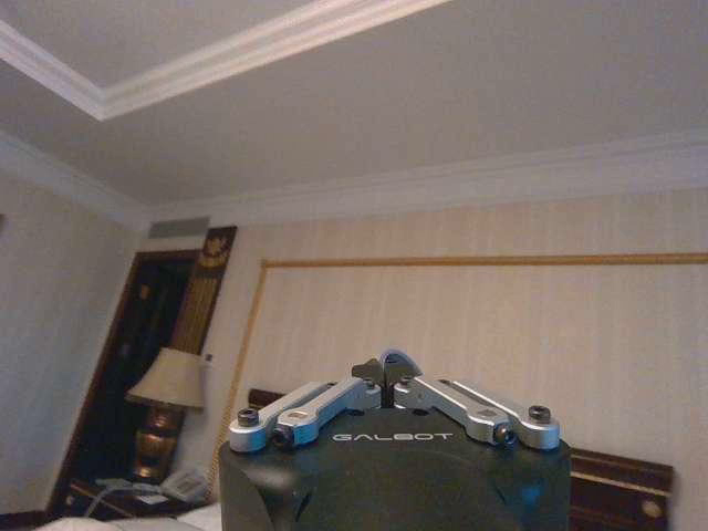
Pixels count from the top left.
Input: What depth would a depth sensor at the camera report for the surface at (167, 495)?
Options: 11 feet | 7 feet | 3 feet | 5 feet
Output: 7 feet
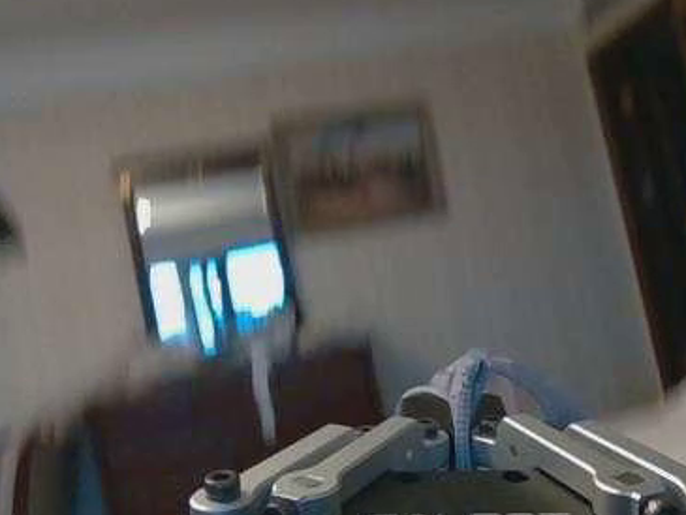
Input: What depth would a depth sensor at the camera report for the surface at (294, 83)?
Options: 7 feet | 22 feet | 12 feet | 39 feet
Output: 12 feet
